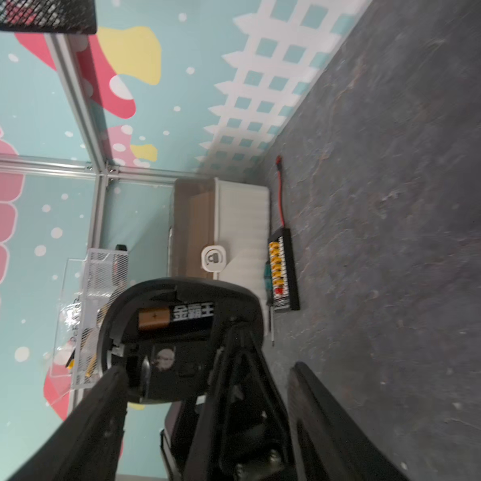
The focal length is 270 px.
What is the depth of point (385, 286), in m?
0.299
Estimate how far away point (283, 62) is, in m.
0.483
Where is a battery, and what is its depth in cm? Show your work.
Pixel: (174, 319)
Endpoints: (138, 320), (214, 311)
Size in the image = sqrt((214 - 138)^2 + (320 - 311)^2) = 77 px
True size ≈ 4.1 cm
Depth = focal length * true size / size in the image = 270 * 4.1 / 77 = 14.4 cm
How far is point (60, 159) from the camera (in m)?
0.743
